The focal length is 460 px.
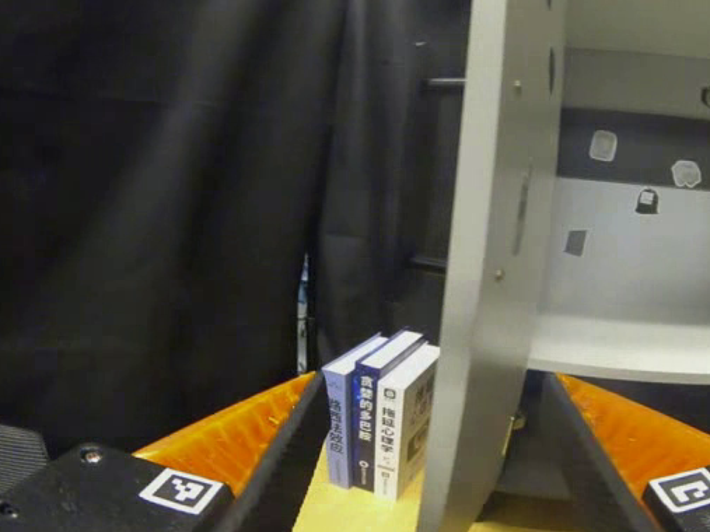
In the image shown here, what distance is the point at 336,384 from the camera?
1.737 ft

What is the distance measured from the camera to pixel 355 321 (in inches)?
33.05

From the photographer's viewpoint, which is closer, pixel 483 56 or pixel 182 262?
pixel 483 56

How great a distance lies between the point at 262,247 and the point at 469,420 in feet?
1.778

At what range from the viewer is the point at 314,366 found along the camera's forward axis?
2.888 feet

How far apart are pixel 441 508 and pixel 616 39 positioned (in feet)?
2.039

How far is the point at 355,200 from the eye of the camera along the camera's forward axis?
0.785 meters

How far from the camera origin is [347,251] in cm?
80.4

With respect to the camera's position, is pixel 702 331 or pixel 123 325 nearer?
pixel 702 331

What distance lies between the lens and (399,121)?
2.529ft

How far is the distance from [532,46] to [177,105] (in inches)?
19.00

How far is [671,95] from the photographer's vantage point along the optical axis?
0.471 meters

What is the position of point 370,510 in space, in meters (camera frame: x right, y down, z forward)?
(0.002, 0.396, 0.549)

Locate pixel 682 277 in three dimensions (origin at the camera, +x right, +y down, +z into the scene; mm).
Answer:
(462, 42, 521)

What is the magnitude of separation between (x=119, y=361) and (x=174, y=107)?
0.389 metres

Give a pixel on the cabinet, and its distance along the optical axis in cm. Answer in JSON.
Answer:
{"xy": [705, 234], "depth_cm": 49.1}

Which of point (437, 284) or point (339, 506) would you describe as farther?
point (437, 284)

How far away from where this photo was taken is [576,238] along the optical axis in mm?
588
